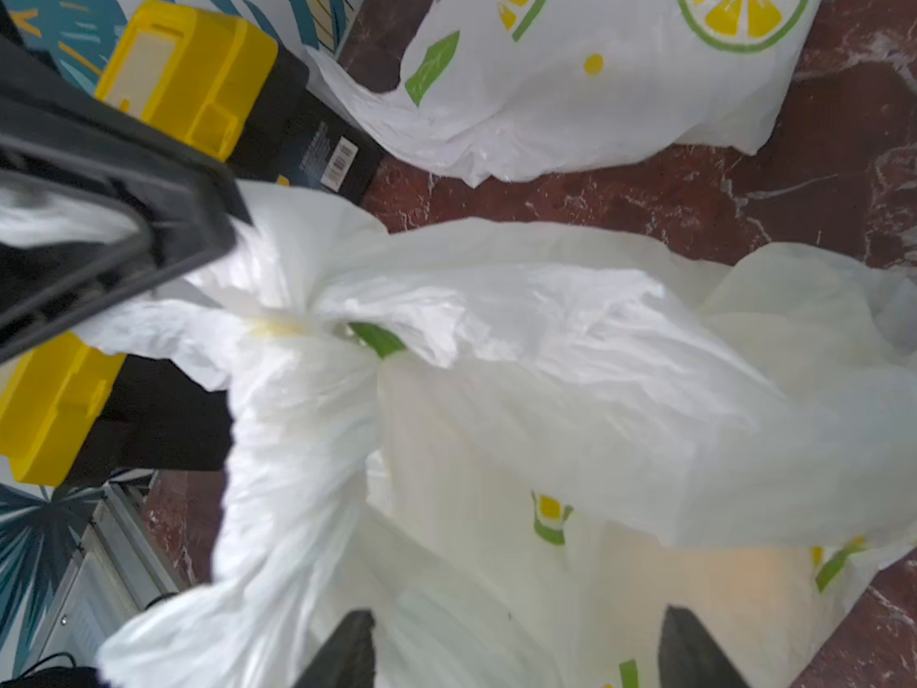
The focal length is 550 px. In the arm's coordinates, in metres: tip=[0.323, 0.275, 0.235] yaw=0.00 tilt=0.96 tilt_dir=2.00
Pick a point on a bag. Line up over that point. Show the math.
Bag: pixel (610, 35)
Where the gripper would land: (744, 589)
Gap right in the image ~ -0.018 m
Gap up in the image ~ 0.262 m
Image right, in the arm's axes = (cos(yaw), sin(yaw)) = (cos(0.00), sin(0.00)) = (1.000, 0.000)
Image up, in the arm's axes = (-sin(yaw), cos(yaw)) = (0.000, 1.000)
Move = gap right * image right + gap up * image up = -0.018 * (1.000, 0.000) + 0.262 * (0.000, 1.000) = (-0.018, 0.262) m
Goal = tip + move = (0.323, 0.275) + (-0.018, 0.262) = (0.305, 0.537) m
Distance to move = sqrt((-0.018)**2 + 0.262**2) = 0.263 m
Lined up to begin with (within 0.02 m)? 0.263 >= 0.02, so no
